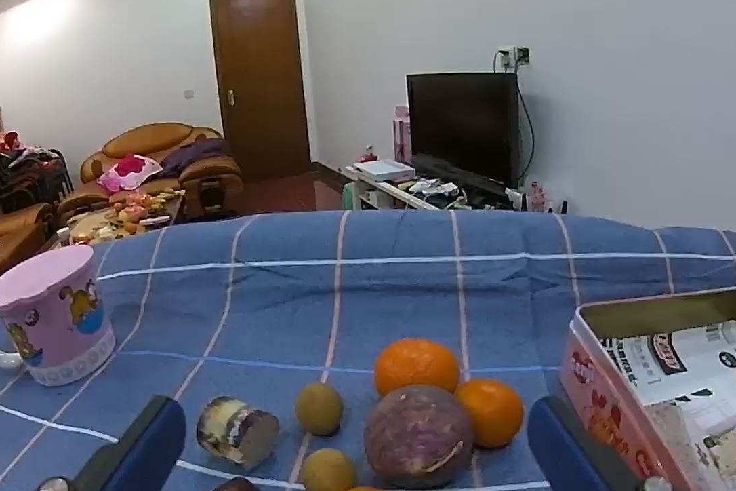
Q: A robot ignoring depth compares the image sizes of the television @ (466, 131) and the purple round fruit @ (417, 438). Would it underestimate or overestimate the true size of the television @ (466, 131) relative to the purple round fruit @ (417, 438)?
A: underestimate
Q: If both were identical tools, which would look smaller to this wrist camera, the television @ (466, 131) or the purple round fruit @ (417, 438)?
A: the television
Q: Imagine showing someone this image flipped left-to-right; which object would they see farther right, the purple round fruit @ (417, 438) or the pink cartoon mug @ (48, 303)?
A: the pink cartoon mug
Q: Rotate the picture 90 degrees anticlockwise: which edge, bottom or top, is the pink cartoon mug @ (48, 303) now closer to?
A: bottom
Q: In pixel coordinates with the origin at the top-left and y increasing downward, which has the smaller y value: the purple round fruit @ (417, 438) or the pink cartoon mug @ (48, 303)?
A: the pink cartoon mug
